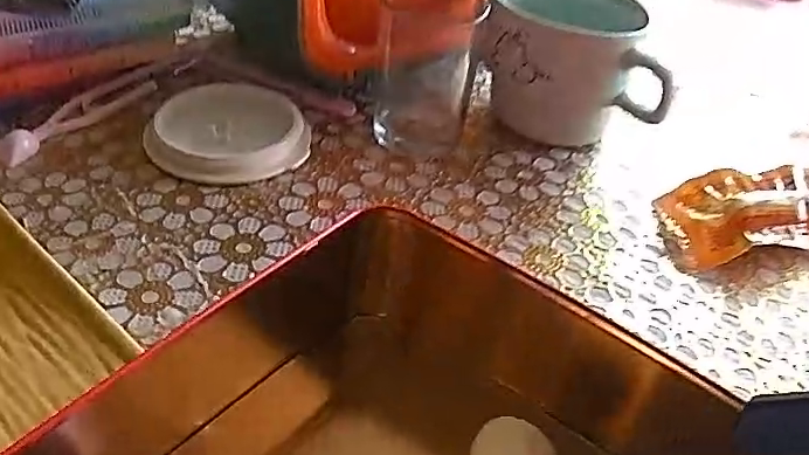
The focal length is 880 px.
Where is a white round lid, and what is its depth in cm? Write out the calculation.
Position in the image: (228, 132)
Endpoints: (143, 134), (311, 134)
Apparent size = 311 - 143 = 168 px
Real size ≈ 8.4 cm
Depth = focal length * real size / apparent size = 880 * 8.4 / 168 = 44.0 cm
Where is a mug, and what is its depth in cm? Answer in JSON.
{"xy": [571, 54], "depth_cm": 39.1}
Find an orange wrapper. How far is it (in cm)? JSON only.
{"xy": [763, 212], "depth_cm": 37.4}
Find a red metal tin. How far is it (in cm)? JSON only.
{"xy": [167, 381], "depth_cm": 26.2}
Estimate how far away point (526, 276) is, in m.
0.28
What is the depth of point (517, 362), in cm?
30.1
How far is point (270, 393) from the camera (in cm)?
31.0
